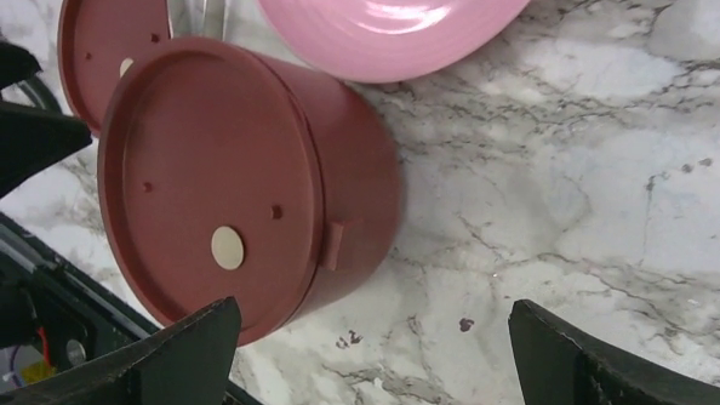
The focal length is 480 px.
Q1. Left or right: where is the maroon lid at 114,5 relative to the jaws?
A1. left

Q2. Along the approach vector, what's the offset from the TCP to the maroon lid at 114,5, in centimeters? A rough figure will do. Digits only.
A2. 30

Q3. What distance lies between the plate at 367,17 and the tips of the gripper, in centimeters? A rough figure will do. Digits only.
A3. 20

